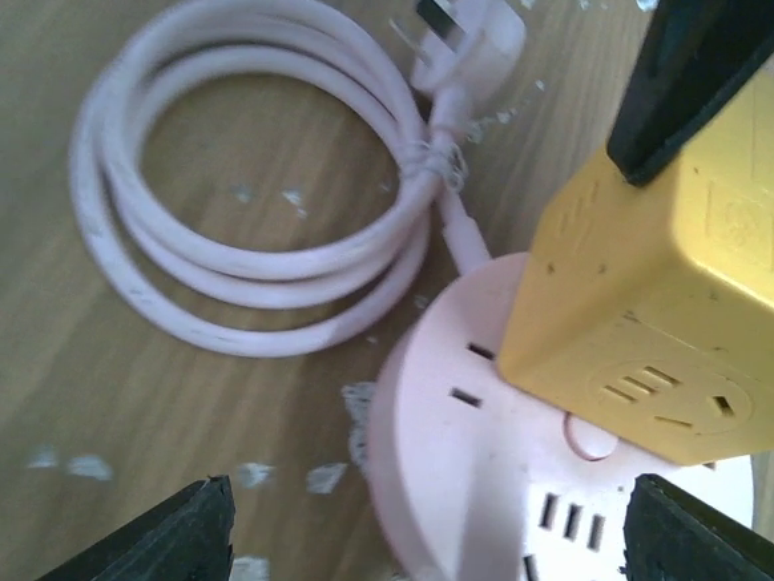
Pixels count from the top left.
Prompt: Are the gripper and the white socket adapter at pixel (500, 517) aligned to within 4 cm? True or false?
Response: True

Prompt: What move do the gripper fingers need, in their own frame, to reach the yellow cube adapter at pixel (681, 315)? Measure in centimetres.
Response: Right: 4.1 cm, up: 3.7 cm, forward: 0.5 cm

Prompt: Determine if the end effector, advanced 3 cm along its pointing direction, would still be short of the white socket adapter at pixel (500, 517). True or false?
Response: False

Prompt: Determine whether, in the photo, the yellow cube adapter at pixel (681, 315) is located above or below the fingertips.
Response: Above

